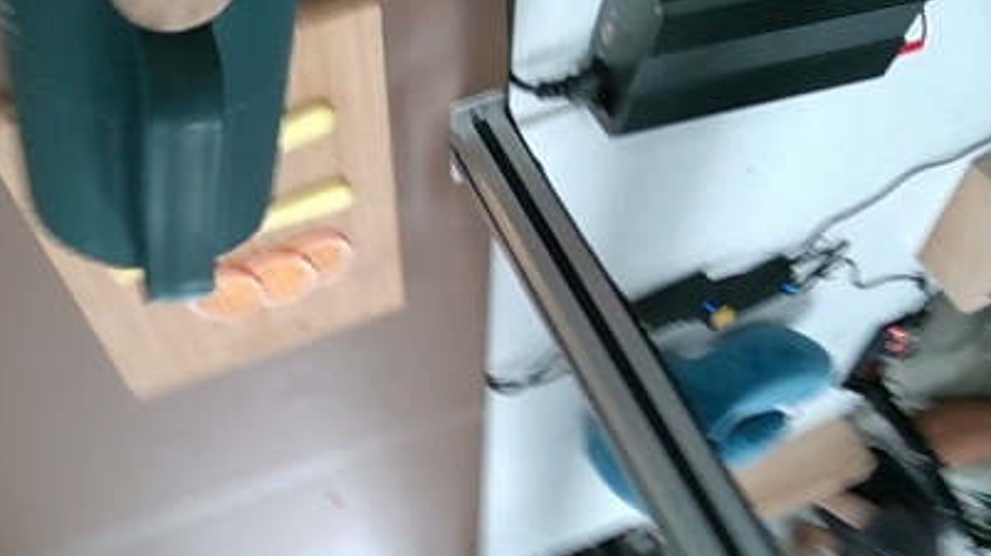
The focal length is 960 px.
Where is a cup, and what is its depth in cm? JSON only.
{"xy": [149, 129], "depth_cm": 18.5}
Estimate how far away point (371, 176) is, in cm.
67.6
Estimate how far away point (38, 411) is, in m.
0.788
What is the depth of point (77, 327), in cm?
72.0
